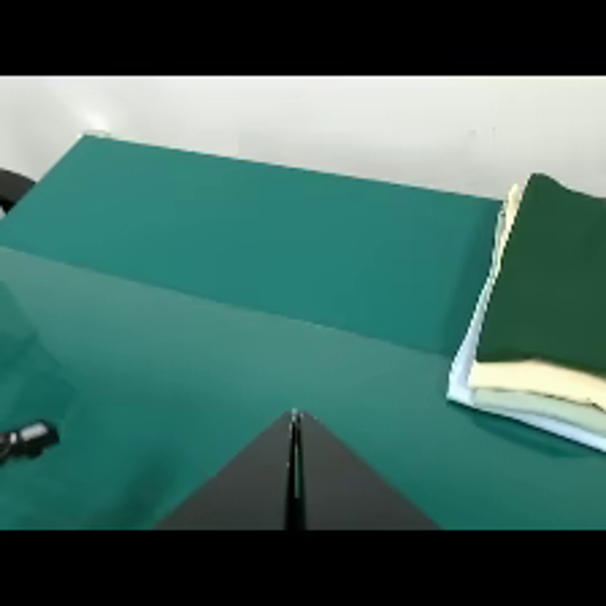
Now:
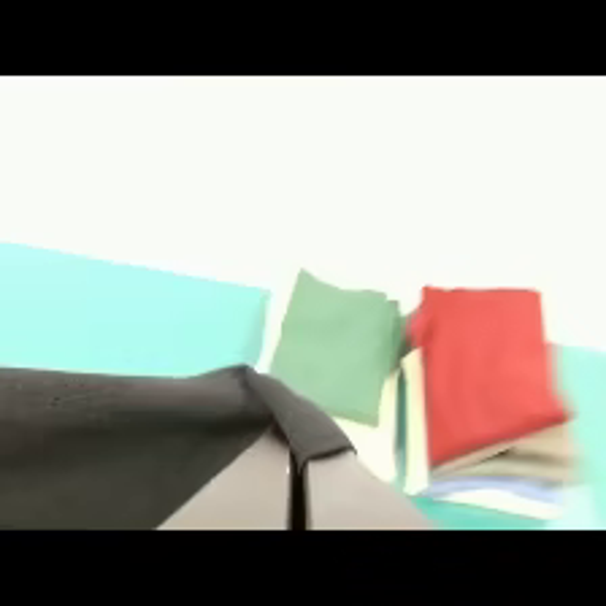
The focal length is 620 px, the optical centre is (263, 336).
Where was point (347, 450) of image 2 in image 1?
on the gripper
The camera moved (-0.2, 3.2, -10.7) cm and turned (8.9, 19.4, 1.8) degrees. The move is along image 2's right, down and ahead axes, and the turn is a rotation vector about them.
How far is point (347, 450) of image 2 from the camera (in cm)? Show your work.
In image 1: it moves with the camera, so can't triangulate
Depth by eye ≈ 14.2 cm
